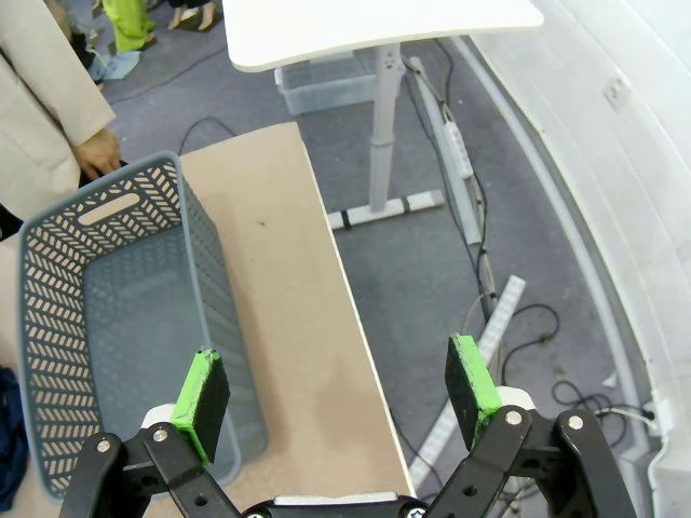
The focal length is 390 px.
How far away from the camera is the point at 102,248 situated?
43.1 centimetres

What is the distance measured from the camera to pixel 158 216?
1.368 ft

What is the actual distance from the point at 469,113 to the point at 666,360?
4.172 feet

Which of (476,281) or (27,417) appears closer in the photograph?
(27,417)

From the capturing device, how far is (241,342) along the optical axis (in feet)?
1.296

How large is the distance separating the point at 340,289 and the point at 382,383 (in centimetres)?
90.2

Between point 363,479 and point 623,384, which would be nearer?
point 363,479

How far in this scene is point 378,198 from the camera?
1.305m

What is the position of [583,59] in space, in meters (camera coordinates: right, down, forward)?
(0.797, -0.701, 1.013)

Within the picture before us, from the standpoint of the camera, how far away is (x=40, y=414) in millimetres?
280

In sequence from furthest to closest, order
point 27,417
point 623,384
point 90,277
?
point 623,384 → point 90,277 → point 27,417

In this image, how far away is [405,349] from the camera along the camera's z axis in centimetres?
127.4

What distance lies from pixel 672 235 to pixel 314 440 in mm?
1153

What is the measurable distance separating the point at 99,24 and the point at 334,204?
7.766ft

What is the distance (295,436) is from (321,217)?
0.793 feet

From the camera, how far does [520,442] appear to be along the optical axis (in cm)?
8.0

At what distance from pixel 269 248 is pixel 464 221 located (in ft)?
3.617

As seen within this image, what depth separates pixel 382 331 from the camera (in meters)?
1.296

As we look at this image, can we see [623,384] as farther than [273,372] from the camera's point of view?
Yes

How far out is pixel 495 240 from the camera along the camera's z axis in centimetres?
137.4

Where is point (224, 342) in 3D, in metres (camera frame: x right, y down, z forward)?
(-0.105, 0.064, 0.325)

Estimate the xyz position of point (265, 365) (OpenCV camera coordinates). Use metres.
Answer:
(-0.084, 0.101, 0.396)

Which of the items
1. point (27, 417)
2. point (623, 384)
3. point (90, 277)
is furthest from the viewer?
point (623, 384)
